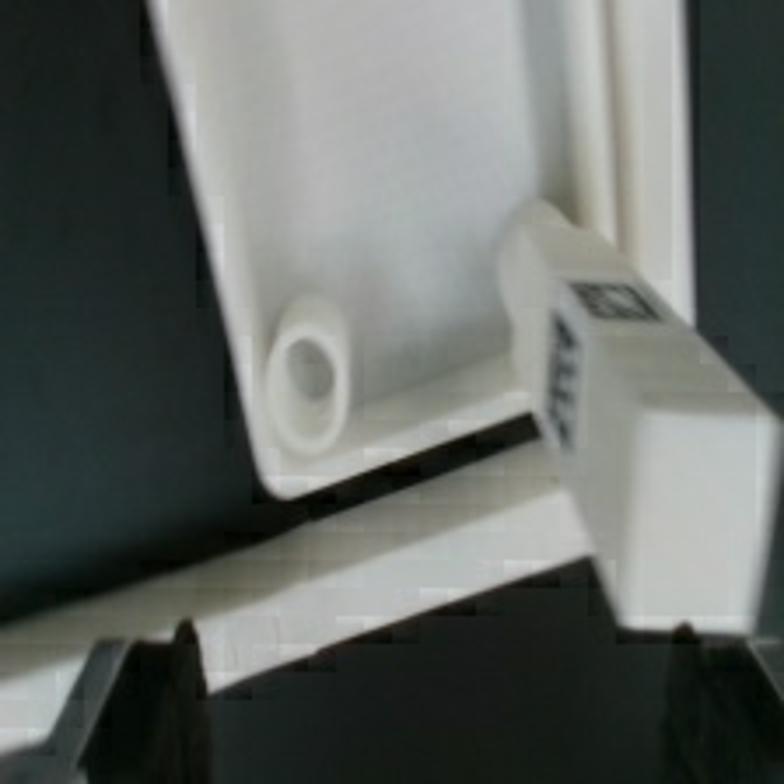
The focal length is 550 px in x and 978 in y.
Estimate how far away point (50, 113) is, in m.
0.224
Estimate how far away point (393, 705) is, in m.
0.293
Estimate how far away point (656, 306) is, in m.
0.159
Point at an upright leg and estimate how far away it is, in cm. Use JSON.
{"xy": [631, 404], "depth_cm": 12.4}
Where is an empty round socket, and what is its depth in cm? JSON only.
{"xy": [309, 369], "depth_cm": 24.8}
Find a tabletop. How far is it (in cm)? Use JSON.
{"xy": [386, 211], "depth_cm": 23.6}
